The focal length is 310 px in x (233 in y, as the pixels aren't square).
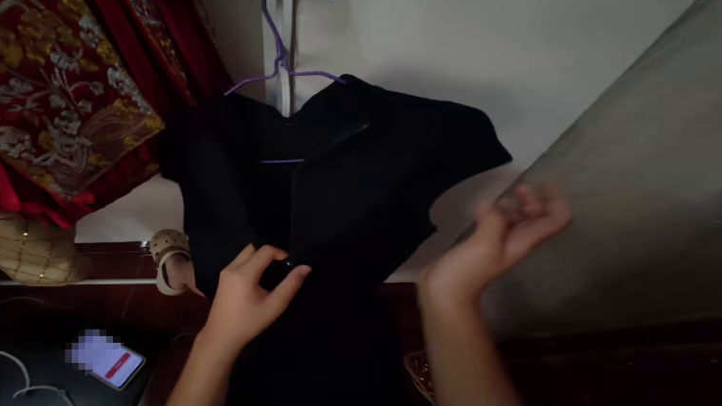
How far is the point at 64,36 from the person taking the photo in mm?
216

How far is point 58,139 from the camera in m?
0.227

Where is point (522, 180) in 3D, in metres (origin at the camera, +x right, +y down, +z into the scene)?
(0.287, -0.051, 0.740)

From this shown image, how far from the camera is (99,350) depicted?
0.461 meters

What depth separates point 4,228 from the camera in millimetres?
291

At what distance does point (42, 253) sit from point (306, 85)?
0.542 m

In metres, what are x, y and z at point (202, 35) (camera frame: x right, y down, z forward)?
(-0.225, -0.328, 0.420)

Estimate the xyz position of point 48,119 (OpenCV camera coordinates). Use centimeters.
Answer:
(-27.9, -10.7, 21.1)

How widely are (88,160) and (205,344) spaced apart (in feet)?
0.945

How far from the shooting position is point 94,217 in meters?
0.914

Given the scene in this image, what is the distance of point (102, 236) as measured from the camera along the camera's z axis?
36.05 inches

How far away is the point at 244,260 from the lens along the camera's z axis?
288mm

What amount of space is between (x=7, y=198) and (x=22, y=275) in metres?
0.359

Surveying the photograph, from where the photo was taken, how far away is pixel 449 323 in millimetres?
303

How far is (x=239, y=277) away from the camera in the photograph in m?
0.271

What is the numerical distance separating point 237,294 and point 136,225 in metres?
1.016
